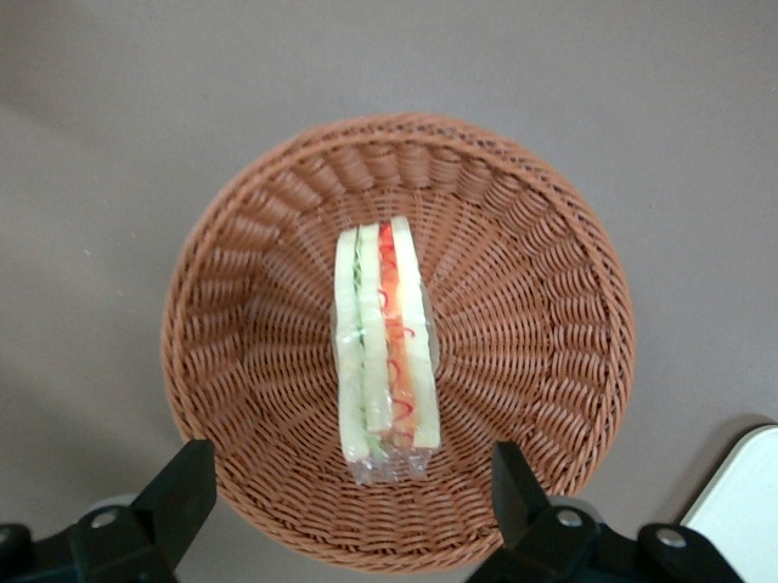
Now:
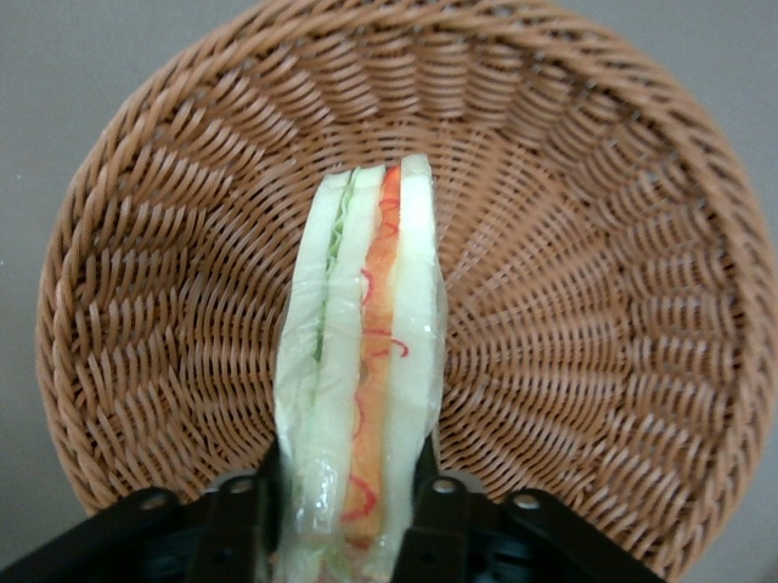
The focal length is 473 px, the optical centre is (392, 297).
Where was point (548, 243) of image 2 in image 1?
[490, 266]
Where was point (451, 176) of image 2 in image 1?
[423, 225]
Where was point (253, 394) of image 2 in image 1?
[295, 376]
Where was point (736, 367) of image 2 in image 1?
[608, 340]
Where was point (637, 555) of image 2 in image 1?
[558, 472]
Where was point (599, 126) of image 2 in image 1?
[512, 193]
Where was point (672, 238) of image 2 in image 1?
[565, 259]
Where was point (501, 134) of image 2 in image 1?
[455, 195]
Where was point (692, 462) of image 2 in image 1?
[589, 406]
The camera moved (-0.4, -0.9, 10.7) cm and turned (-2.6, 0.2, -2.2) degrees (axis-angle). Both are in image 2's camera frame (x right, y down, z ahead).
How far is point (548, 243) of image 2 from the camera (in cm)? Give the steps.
In image 1: (490, 266)
Lens distortion: small
With the camera's turn undone = (490, 266) rotated by (2.6, -0.2, 2.2) degrees = (490, 248)
Parallax in x = 490 - 548 = -58 px
Pixels from centre = 490 - 392 = 98 px
Depth = (focal length × move right - pixels from centre × move ahead) / parallax = (473 × (-0.4) - 98 × 10.7) / (-58) = (-189.2 - 1048.6) / (-58) = -1237.8 / (-58) = 21.3 cm
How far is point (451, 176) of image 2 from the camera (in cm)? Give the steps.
In image 1: (423, 225)
Lens distortion: small
With the camera's turn undone = (423, 225) rotated by (2.6, -0.2, 2.2) degrees = (425, 204)
Parallax in y = 204 - 176 = 28 px
Pixels from centre = 204 - 297 = -93 px
Depth = (focal length × move down - pixels from centre × move ahead) / parallax = (473 × (-0.9) - (-93) × 10.7) / 28 = (-425.7 - (-995.1)) / 28 = 569.4 / 28 = 20.3 cm
